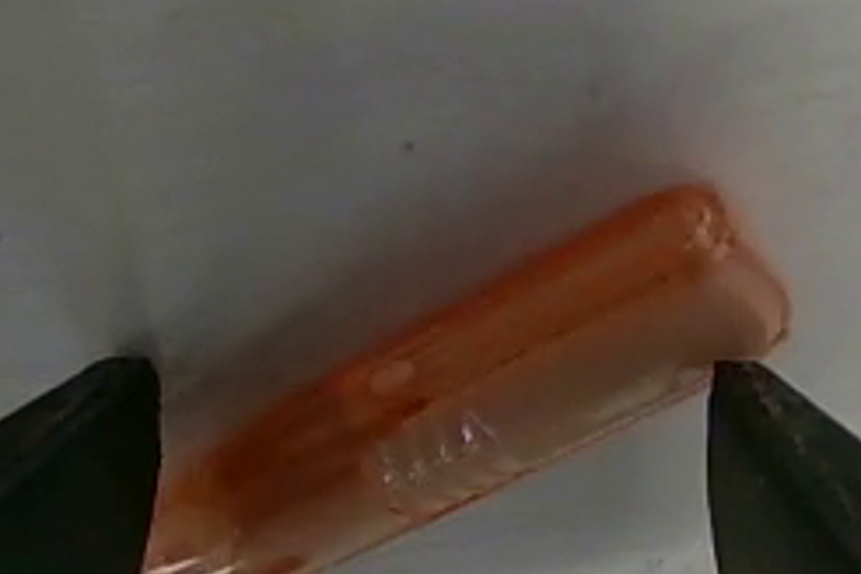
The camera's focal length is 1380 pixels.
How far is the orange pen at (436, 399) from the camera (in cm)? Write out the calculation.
True size ≈ 2.1 cm
Edge pixels: (400, 333), (487, 493)
Apparent size = √((487 - 400)² + (493 - 333)²) = 182 px
Depth = focal length · true size / apparent size = 1380 · 2.1 / 182 = 15.9 cm
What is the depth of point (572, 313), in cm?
14.6
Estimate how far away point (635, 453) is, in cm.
17.6
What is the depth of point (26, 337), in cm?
14.2
